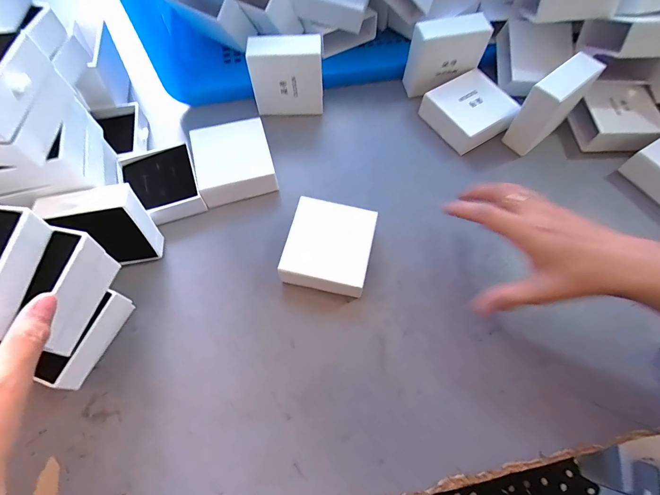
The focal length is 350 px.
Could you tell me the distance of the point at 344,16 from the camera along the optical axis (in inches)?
17.76

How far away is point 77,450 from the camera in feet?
1.070

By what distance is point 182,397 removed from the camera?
34.2 centimetres

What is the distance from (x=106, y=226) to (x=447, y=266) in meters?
0.369

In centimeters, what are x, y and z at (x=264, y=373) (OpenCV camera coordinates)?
(-6.6, 12.7, 35.2)

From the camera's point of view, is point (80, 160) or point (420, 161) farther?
point (420, 161)

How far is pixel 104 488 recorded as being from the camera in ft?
1.030

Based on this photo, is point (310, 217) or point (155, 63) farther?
point (155, 63)

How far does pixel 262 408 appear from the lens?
13.40 inches

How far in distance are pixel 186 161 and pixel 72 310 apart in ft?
0.701

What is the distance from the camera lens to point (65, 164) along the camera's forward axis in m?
0.315

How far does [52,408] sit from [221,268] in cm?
20.7

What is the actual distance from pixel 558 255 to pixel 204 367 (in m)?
0.342

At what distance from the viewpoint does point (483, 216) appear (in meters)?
0.316

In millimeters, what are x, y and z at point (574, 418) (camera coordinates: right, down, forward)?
(241, 169, 345)

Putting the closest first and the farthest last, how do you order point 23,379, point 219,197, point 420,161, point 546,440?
point 23,379 → point 546,440 → point 219,197 → point 420,161

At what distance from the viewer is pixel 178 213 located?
41.4 cm

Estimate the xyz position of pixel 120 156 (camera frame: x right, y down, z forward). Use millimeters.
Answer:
(-259, -113, 431)

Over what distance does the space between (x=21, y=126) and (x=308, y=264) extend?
0.265 metres

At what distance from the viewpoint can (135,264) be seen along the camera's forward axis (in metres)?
0.399

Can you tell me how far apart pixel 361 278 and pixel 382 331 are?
0.063m

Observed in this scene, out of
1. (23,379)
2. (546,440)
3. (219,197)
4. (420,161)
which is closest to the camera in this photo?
(23,379)

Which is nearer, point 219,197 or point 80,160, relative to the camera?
point 80,160
